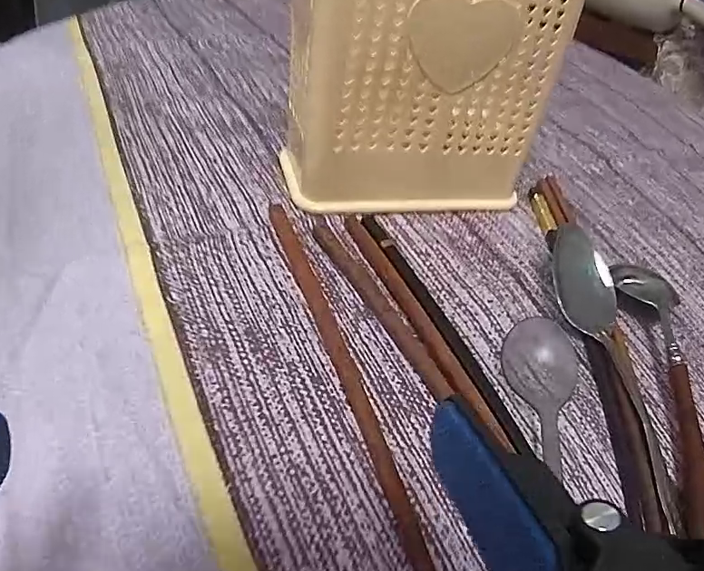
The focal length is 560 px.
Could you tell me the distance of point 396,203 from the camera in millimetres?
284

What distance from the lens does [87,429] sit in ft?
0.550

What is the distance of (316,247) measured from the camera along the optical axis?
0.840 feet

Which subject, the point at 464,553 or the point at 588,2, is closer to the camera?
the point at 464,553

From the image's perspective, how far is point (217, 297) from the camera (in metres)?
0.223

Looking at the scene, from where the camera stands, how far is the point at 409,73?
0.763 ft

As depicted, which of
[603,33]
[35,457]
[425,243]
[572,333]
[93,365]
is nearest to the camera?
[35,457]

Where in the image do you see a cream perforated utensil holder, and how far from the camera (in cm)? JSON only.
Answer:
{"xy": [424, 67], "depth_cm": 23.1}

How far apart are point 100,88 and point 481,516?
35.5 centimetres

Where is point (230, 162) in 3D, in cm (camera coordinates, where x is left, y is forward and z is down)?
(6.5, 29.5, -6.7)

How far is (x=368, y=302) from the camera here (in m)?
0.233

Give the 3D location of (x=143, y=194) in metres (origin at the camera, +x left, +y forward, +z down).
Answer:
(0.104, 0.263, -0.046)

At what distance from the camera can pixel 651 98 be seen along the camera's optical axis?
20.58 inches

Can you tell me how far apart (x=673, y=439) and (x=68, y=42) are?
0.503 meters

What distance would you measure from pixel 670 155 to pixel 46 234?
473 mm

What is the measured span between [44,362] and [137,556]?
0.274 ft

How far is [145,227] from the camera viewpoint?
0.806 feet

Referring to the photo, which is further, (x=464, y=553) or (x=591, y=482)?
(x=591, y=482)
